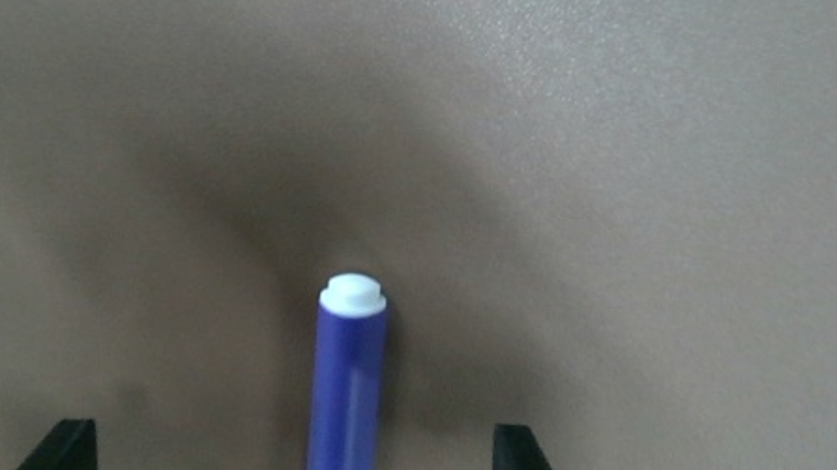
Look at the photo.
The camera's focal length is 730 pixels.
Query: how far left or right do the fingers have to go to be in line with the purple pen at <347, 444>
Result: 1.2 centimetres to the right.
